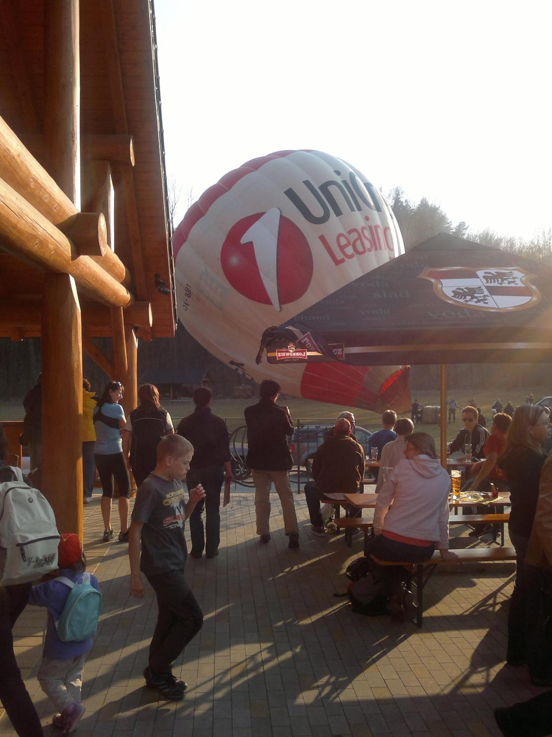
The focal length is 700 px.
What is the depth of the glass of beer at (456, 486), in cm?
753.1
